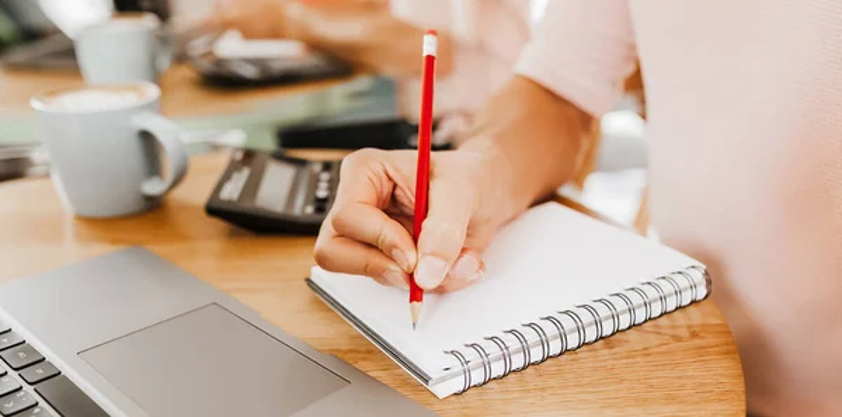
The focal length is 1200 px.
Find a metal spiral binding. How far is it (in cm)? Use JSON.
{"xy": [580, 325], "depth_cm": 67.5}
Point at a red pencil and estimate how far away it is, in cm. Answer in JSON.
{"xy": [421, 157], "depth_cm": 68.6}
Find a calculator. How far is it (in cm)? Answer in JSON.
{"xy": [274, 193], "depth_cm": 86.2}
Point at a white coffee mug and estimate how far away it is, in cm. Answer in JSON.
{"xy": [110, 148], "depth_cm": 84.7}
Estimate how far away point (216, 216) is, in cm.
83.6
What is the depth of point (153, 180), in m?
0.881
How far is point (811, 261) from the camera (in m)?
0.766
